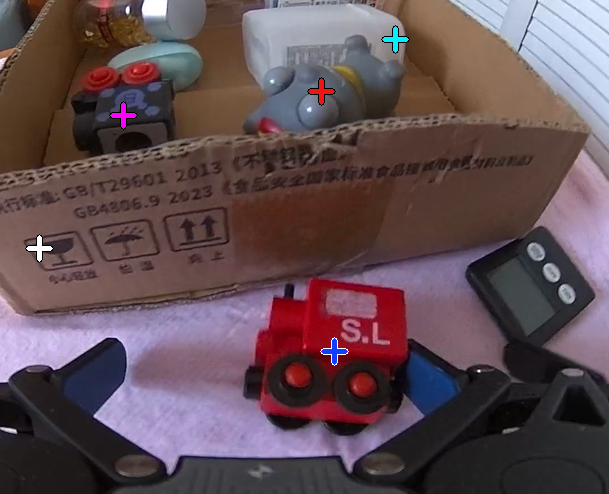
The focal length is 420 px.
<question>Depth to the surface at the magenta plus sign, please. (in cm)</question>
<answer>16.7 cm</answer>
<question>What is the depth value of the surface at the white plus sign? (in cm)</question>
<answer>11.7 cm</answer>
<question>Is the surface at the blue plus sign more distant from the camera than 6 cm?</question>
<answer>Yes</answer>
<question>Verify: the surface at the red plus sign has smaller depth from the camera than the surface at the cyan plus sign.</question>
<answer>Yes</answer>
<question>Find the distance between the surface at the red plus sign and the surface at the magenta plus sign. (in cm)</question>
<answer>8.8 cm</answer>
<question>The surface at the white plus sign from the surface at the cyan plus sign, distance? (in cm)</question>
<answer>20.8 cm</answer>
